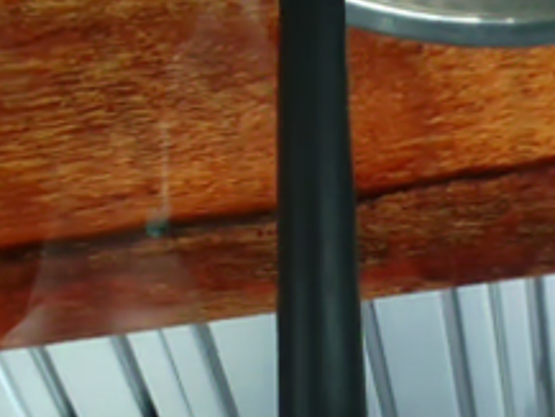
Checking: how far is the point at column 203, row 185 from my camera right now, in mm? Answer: 504 millimeters
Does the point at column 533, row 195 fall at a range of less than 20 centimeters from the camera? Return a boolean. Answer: False
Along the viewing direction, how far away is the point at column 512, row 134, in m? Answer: 0.49 meters
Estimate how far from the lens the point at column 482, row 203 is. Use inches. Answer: 20 inches
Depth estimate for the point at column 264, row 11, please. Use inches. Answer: 18 inches
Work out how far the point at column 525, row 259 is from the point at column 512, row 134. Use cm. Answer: 7 centimeters
